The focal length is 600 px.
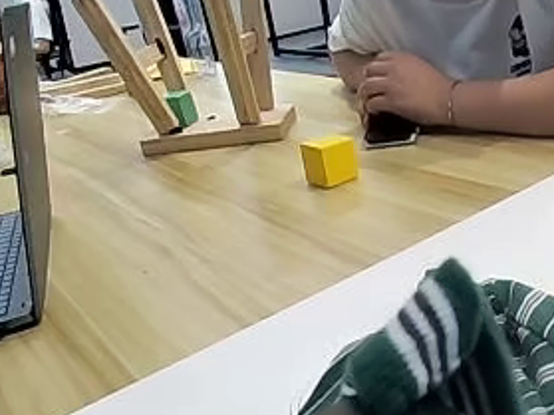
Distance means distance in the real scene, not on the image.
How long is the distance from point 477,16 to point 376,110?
0.578 ft

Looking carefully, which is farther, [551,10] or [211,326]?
[551,10]

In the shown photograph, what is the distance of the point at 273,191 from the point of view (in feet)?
2.329

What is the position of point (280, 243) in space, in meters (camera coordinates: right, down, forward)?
(0.004, 0.034, 0.580)

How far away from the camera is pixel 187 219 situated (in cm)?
68.0

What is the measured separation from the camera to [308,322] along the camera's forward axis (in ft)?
1.375

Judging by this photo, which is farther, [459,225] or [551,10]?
[551,10]

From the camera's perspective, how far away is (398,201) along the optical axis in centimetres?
61.7

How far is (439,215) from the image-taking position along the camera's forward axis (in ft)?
1.861

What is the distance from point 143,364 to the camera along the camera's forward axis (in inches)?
17.04

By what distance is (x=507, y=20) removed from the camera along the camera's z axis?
0.819 metres

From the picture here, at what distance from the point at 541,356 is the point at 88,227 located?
1.801ft

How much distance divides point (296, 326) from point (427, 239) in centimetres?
15.3

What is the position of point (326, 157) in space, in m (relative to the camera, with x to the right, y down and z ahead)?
(0.055, -0.053, 0.684)

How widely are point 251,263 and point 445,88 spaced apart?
0.394 meters

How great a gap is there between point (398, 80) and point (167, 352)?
52.2cm

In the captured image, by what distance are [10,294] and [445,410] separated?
558mm

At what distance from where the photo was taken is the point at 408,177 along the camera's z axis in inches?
26.30

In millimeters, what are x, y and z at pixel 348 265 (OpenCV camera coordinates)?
(60, 48, 513)

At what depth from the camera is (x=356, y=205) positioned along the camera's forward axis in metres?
0.627
